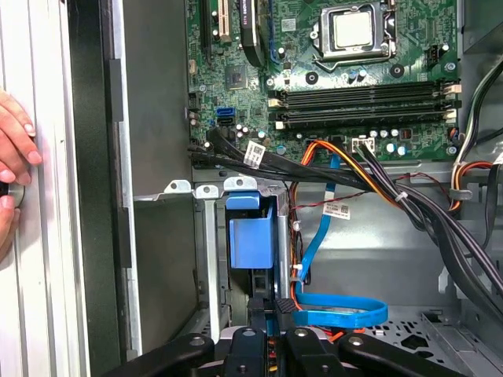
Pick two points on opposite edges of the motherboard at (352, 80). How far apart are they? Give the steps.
Physical size ≈ 24.5 cm
Edges: (189, 80), (458, 80)
Size in the image = 458 - 189 = 269 px
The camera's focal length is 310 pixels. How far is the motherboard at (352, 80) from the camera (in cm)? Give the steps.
Distance = focal length * physical size / size in the image = 310 * 24.5 / 269 = 28.2 cm
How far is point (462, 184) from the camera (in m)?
0.253
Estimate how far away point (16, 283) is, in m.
0.378
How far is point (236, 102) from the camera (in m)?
0.303
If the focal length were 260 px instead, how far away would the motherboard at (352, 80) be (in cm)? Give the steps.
Distance = focal length * physical size / size in the image = 260 * 24.5 / 269 = 23.7 cm
